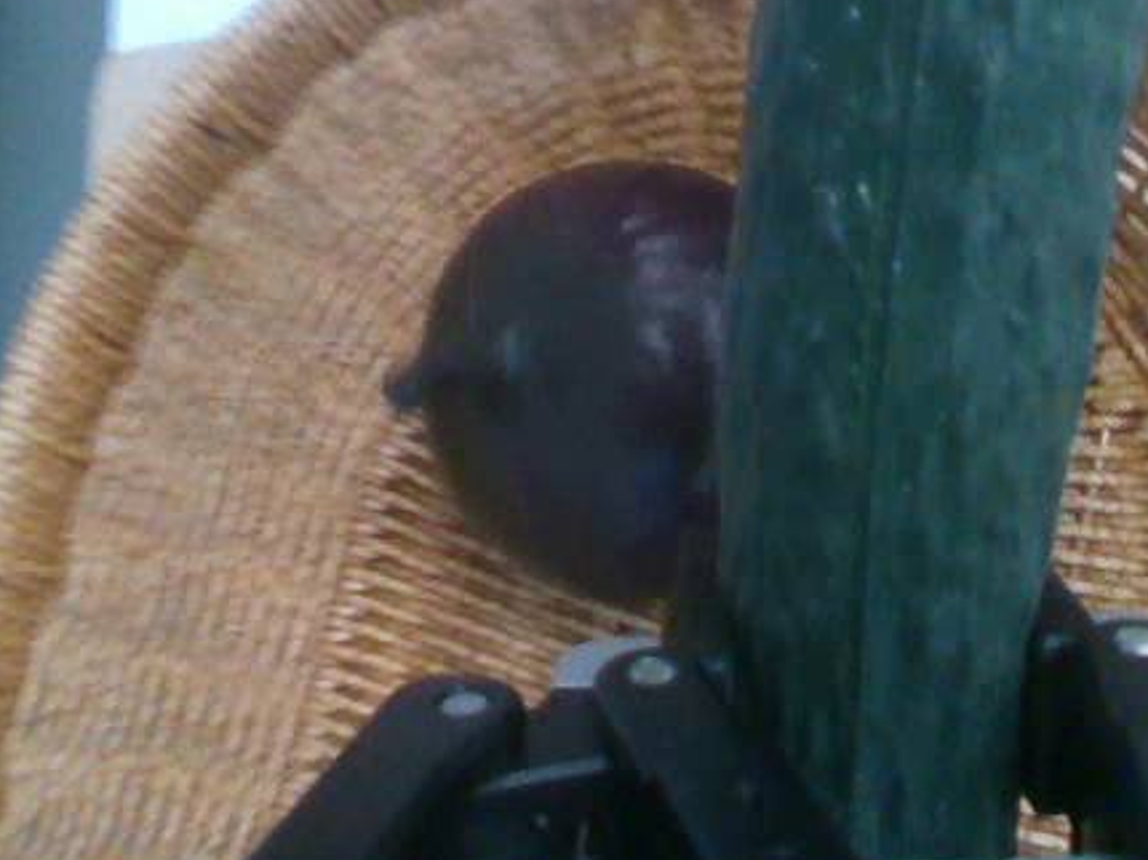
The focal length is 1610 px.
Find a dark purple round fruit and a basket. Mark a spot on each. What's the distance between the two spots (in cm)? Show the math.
Dark purple round fruit: pixel (559, 380), depth: about 25.8 cm
Basket: pixel (214, 554), depth: about 32.1 cm
Difference in the image plane: about 7.7 cm
Depth difference = 32.1 - 25.8 = 6.3 cm
Distance = sqrt(difference in the image plane^2 + depth difference^2) = sqrt(7.7^2 + 6.3^2) = 9.9 cm
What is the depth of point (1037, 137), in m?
0.128
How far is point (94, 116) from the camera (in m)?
0.396
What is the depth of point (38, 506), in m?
0.306
